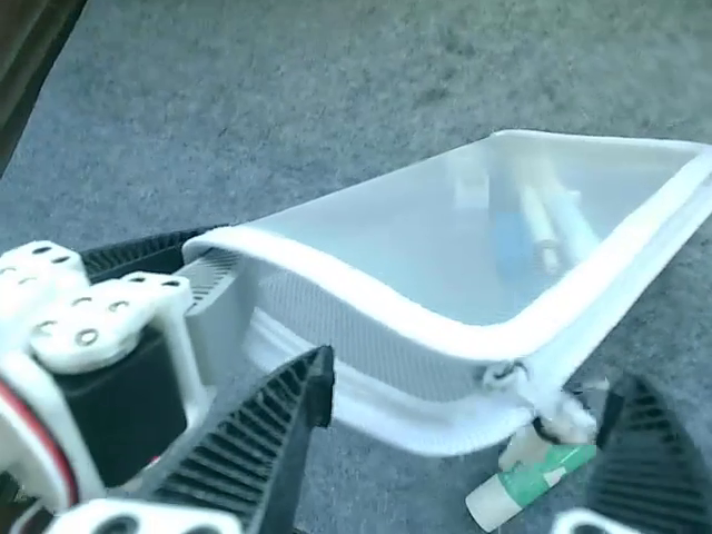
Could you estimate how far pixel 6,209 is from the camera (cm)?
Approximately 49.3 centimetres
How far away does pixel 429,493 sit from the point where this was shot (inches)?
Approximately 10.9 inches
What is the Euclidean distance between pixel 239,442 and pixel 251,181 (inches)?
Approximately 12.3 inches
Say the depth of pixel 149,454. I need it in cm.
Approximately 12.4 centimetres
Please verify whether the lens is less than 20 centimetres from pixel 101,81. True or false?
False
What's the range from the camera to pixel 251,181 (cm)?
Approximately 38.4 centimetres
